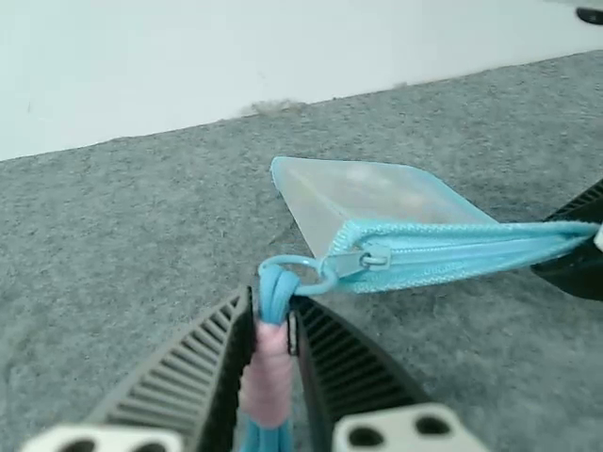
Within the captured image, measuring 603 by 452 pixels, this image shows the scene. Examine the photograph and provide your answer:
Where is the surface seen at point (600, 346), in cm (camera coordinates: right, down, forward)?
(16.9, 6.8, 23.9)

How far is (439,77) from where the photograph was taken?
46.9cm

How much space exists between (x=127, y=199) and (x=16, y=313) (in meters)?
0.125

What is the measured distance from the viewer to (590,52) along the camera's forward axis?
496 mm

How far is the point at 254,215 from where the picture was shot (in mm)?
343

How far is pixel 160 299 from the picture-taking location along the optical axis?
28.7cm

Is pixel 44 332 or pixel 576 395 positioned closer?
pixel 576 395

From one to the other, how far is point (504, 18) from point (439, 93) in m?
0.094

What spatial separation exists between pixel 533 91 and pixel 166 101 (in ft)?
1.279

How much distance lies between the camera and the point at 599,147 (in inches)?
14.99

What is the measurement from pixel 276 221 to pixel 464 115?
0.241 metres

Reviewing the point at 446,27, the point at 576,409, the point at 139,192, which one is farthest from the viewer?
the point at 446,27

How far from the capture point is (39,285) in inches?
12.06

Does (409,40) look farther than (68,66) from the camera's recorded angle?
Yes

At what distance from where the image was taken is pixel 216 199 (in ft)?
1.194

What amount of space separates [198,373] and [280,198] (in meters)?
0.273

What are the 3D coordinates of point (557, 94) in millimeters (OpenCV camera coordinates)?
(271, -139, 451)

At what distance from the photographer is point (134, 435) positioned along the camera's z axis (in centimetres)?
7.1

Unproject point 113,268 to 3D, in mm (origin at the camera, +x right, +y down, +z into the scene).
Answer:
(-137, 32, 312)

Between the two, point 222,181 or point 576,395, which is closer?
point 576,395

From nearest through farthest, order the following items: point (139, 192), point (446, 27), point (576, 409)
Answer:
point (576, 409), point (139, 192), point (446, 27)

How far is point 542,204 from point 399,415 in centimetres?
31.3

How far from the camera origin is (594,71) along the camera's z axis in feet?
1.552
